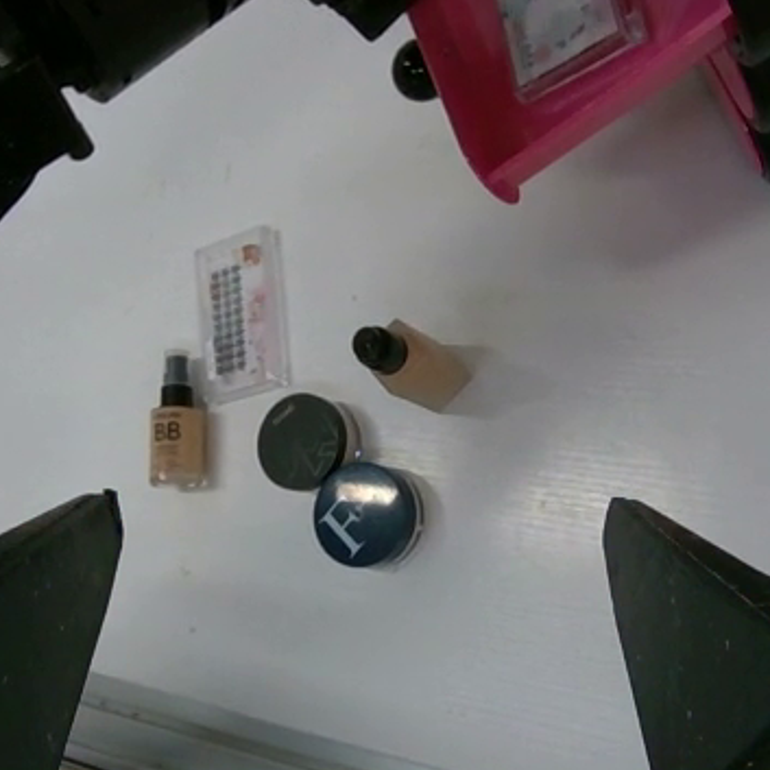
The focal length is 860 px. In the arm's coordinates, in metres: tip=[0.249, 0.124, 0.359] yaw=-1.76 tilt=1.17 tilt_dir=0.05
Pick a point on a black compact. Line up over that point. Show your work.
Black compact: at (310, 435)
Where the gripper would land: (701, 581)
Gap right in the image ≈ -0.220 m
Gap up in the image ≈ 0.092 m
Image right, in the arm's axes = (cos(yaw), sin(yaw)) = (cos(-1.76), sin(-1.76)) = (-0.188, -0.982)
Image up, in the arm's axes = (-sin(yaw), cos(yaw)) = (0.982, -0.188)
Move = gap right × image right + gap up × image up = -0.220 × (-0.188, -0.982) + 0.092 × (0.982, -0.188) = (0.132, 0.199) m
Target = tip + move = (0.249, 0.124) + (0.132, 0.199) = (0.381, 0.323) m
Distance to move = √(0.132² + 0.199²) = 0.239 m
Lined up before moving (within 0.02 m)? 0.239 ≥ 0.02, so no
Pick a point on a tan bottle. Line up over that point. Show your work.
Tan bottle: at (411, 365)
Where the gripper would land: (701, 581)
Gap right in the image ≈ -0.131 m
Gap up in the image ≈ 0.115 m
Image right, in the arm's axes = (cos(yaw), sin(yaw)) = (cos(-1.76), sin(-1.76)) = (-0.188, -0.982)
Image up, in the arm's axes = (-sin(yaw), cos(yaw)) = (0.982, -0.188)
Move = gap right × image right + gap up × image up = -0.131 × (-0.188, -0.982) + 0.115 × (0.982, -0.188) = (0.138, 0.107) m
Target = tip + move = (0.249, 0.124) + (0.138, 0.107) = (0.387, 0.231) m
Distance to move = √(0.138² + 0.107²) = 0.175 m
Lined up before moving (within 0.02 m)? 0.175 ≥ 0.02, so no
